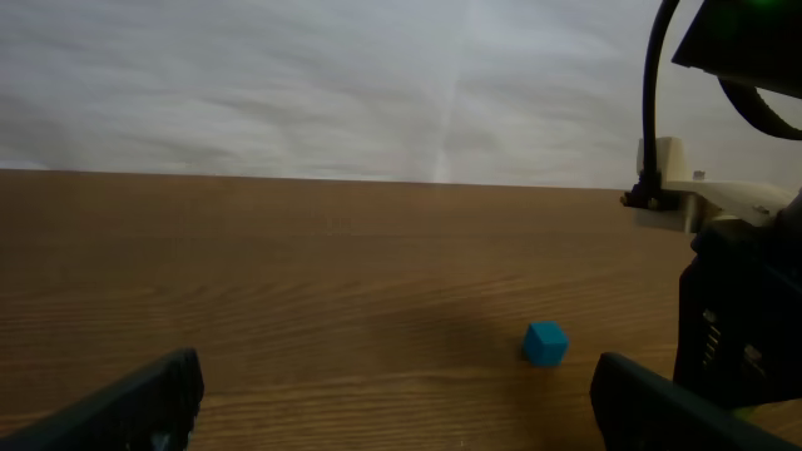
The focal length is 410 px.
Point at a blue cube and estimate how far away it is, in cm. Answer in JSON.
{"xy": [546, 338], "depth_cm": 35.4}
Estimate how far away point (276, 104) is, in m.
0.570
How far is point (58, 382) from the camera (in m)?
0.279
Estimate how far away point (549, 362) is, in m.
0.356
